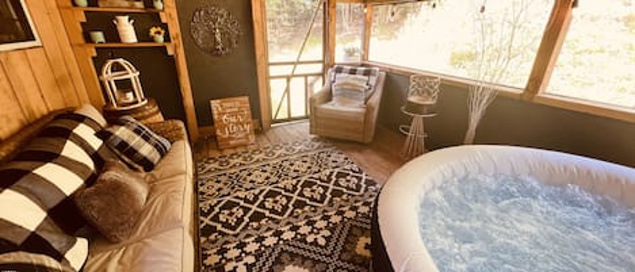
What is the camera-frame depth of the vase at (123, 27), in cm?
250.6
